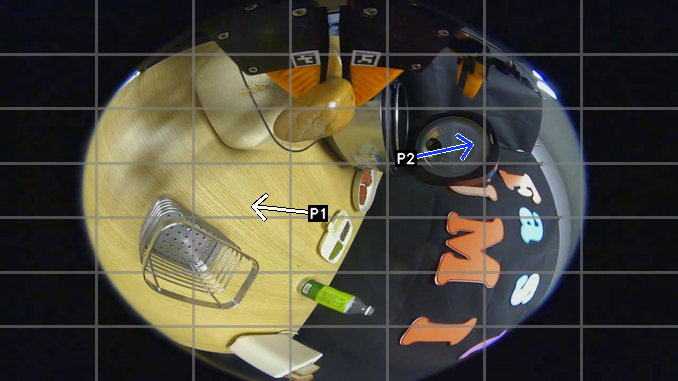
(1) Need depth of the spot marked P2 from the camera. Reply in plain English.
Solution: Close to 29.9 centimeters.
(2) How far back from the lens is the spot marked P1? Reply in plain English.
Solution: Somewhere near 23.3 centimeters.
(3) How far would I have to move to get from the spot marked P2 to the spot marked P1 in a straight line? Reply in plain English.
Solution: Close to 47.7 centimeters.
